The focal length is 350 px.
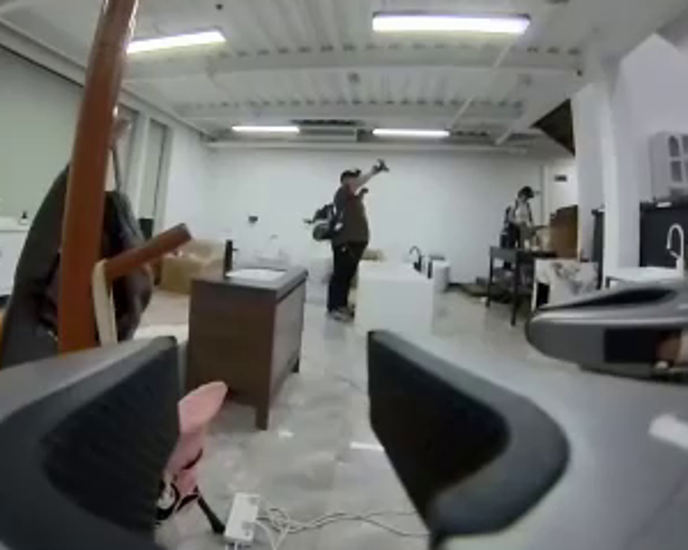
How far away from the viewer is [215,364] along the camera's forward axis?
1.76 metres

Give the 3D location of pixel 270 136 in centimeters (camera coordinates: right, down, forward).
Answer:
(-107.7, -204.5, 479.9)

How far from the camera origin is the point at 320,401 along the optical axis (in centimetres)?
214.4

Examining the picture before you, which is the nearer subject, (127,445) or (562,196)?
(127,445)

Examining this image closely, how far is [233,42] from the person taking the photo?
2869mm

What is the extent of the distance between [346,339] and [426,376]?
328.7 centimetres

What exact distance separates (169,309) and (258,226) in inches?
82.29

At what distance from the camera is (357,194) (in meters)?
3.74

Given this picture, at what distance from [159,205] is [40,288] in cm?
484.2

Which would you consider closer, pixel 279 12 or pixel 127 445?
pixel 127 445

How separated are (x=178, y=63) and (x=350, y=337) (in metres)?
3.58

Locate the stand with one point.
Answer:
(97, 113)

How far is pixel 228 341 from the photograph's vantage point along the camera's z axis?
1.73m

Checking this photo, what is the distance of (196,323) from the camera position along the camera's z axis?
67.70 inches

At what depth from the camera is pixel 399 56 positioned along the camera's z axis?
3085 mm

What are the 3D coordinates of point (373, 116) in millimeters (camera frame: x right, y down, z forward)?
(482, -2195, 4549)

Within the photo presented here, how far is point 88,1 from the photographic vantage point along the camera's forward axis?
1.79 m

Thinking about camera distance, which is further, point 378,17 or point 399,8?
point 399,8
